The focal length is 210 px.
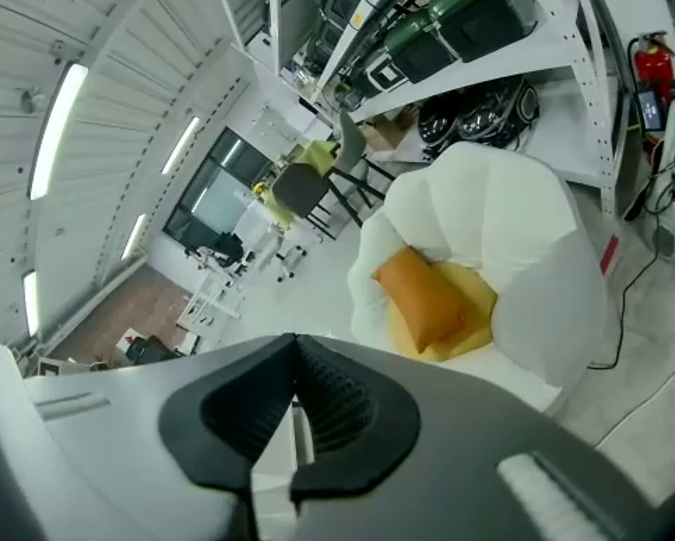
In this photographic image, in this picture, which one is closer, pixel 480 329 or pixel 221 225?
pixel 480 329

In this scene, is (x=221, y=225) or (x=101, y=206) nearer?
(x=101, y=206)

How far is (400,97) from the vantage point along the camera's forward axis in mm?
886

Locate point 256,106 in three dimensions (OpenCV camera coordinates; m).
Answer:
(-1.686, -3.582, 3.531)

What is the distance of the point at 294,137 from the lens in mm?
4016

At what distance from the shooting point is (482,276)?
0.63 meters

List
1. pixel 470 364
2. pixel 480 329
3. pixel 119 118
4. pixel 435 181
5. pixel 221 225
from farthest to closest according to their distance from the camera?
pixel 221 225 > pixel 119 118 > pixel 435 181 > pixel 480 329 > pixel 470 364

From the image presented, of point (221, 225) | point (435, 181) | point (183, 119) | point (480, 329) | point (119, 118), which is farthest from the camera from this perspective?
point (221, 225)

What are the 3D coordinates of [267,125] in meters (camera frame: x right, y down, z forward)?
(-1.459, -3.185, 3.758)

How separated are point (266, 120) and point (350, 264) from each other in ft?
13.52

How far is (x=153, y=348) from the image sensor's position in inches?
77.56

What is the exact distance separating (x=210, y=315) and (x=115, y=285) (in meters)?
2.79

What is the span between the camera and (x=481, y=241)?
1.854 ft

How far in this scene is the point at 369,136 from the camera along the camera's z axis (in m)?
1.70

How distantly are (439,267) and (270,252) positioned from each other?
6.336 feet

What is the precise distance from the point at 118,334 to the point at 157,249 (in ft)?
7.61

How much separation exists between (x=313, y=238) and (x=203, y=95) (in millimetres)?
3526

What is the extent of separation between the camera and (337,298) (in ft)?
5.19

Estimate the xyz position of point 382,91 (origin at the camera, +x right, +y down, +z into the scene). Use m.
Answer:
(0.349, -1.154, 1.103)

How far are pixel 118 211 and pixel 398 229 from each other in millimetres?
4570

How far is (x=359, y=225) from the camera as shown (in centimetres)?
144.9

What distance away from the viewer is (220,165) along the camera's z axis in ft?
12.66

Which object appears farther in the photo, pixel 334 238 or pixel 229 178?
pixel 229 178
